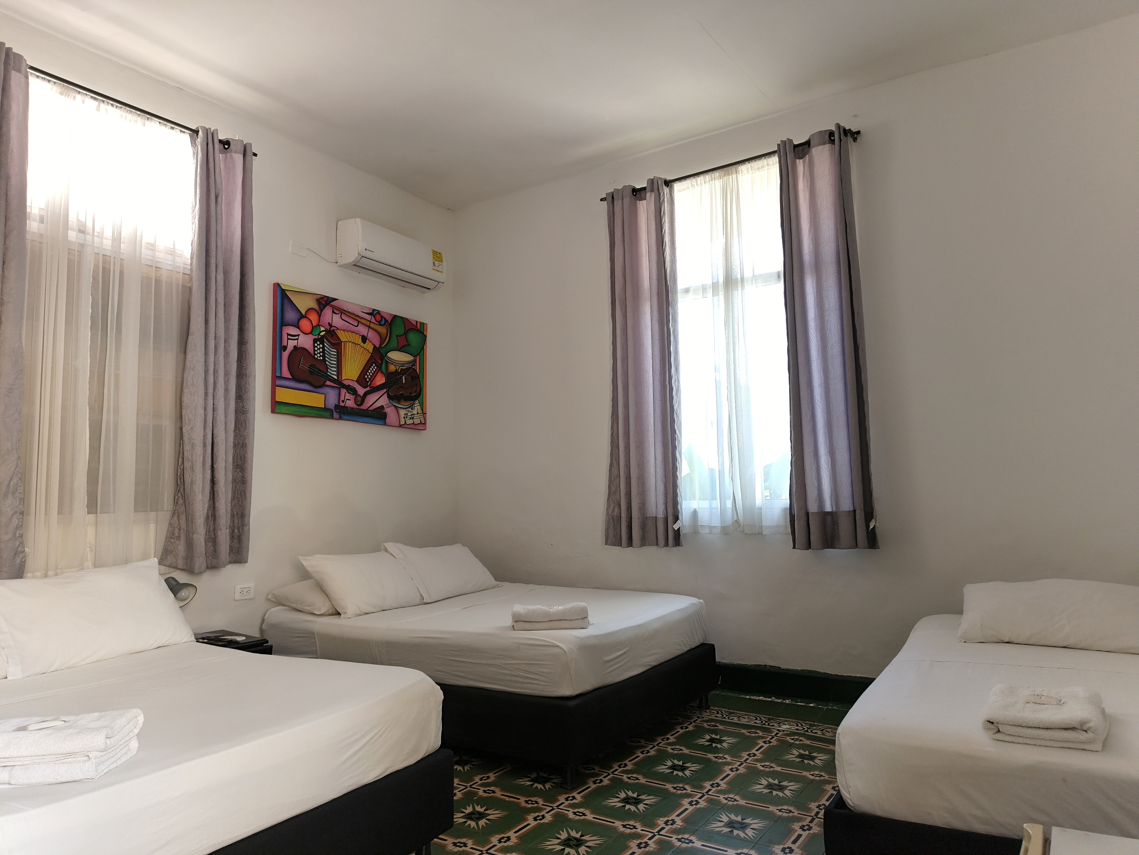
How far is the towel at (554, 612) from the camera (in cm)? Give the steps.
Edge pixels: (511, 613), (588, 611)
Real size: about 33.2 cm
Size in pixels = sqrt((588 - 511)^2 + (613 - 611)^2) = 77 px
Focal length: about 760 px
Depth = focal length * real size / size in pixels = 760 * 33.2 / 77 = 327.7 cm
